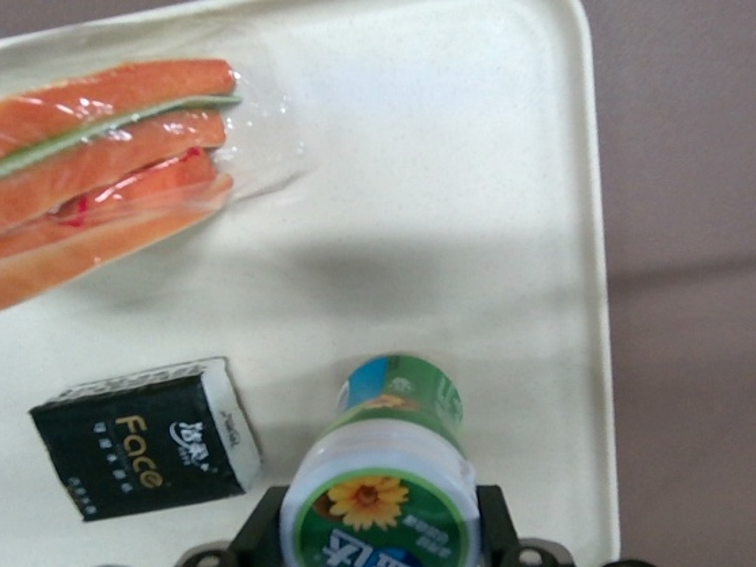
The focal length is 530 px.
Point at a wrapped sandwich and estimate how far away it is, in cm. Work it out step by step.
Location: (111, 163)
Opposite edges: (75, 79), (125, 254)
Span in pixels = √((125 − 75)² + (254 − 79)²) = 182 px
Physical span ≈ 4.7 cm
Distance = focal length × physical span / span in pixels = 530 × 4.7 / 182 = 13.7 cm
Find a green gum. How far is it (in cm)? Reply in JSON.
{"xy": [379, 522], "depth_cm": 13.6}
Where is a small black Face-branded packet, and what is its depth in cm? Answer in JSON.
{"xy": [145, 436], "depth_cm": 19.8}
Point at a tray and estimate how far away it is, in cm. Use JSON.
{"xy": [497, 271], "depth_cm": 20.3}
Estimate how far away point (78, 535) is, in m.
0.248
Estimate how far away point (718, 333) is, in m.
0.209
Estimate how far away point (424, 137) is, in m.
0.189
